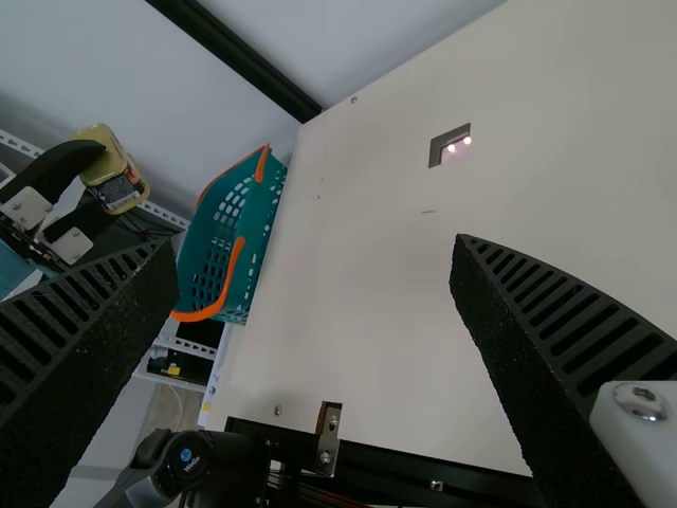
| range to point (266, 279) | 757 millimeters |
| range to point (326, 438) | 506 millimeters |
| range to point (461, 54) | 613 millimeters |
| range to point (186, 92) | 955 millimeters |
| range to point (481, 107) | 539 millimeters |
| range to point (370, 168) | 664 millimeters |
